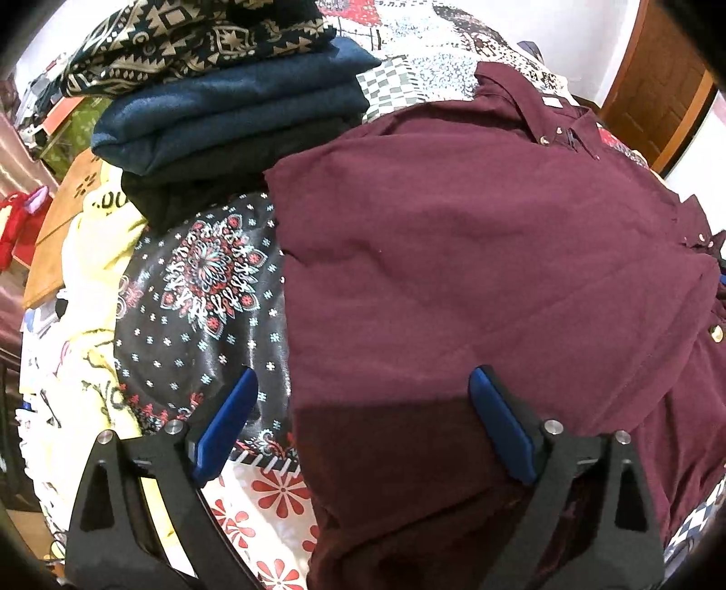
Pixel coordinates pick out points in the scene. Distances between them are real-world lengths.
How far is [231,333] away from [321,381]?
0.083 metres

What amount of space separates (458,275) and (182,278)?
18.8 centimetres

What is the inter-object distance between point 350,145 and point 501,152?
0.379 feet

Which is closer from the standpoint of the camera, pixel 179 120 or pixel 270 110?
pixel 179 120

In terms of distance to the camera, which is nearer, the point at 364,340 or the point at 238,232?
the point at 364,340

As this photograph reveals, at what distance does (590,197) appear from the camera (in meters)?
0.152

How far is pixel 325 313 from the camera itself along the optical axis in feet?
0.483

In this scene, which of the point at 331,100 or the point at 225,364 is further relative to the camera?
the point at 331,100

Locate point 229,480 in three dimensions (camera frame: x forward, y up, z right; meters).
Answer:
(0.131, -0.119, -0.085)

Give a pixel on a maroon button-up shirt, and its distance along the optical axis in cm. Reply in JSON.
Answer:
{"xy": [477, 282], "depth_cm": 12.8}

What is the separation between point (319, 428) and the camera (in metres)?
0.117

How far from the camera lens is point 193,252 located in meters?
0.184

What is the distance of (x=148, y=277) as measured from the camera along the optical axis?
18.3 centimetres

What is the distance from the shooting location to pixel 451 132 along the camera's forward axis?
0.195 m

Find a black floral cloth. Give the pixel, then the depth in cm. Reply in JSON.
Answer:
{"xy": [204, 291], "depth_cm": 17.3}

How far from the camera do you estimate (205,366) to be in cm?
15.2

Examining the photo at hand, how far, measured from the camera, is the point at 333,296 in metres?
0.151

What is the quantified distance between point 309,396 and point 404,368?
48 millimetres

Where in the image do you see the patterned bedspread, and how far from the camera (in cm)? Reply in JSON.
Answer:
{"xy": [272, 495], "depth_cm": 13.1}

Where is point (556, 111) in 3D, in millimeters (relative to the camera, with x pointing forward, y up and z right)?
(215, 209, 221)
